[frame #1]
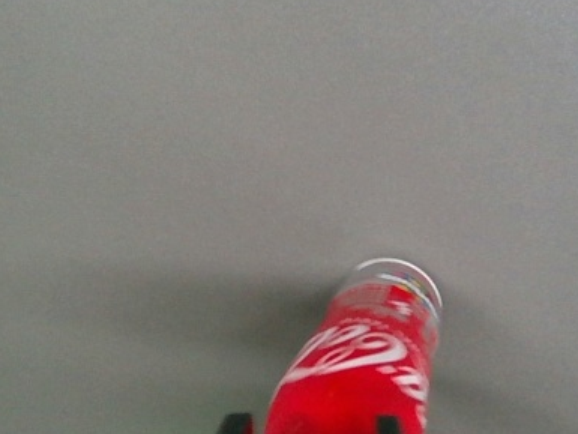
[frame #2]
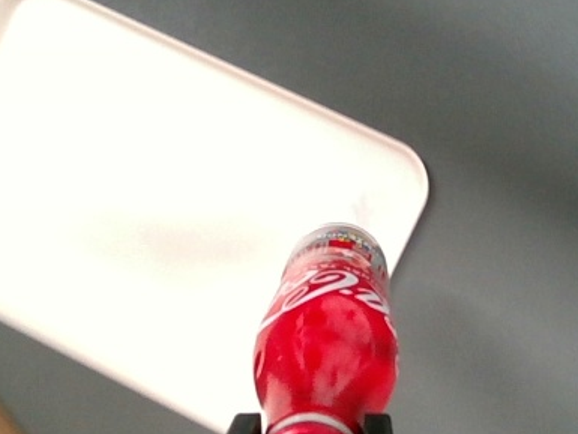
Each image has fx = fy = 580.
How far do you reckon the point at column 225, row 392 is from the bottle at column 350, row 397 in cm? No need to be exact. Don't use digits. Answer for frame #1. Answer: Eighteen centimetres.
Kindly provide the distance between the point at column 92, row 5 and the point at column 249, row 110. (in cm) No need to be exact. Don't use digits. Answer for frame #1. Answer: Nine centimetres.
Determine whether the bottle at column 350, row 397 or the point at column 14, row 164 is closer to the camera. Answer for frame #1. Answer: The bottle at column 350, row 397.
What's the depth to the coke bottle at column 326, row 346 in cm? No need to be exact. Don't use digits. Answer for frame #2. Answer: Sixteen centimetres.
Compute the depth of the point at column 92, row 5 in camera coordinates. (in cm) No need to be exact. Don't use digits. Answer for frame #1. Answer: Twenty-eight centimetres.
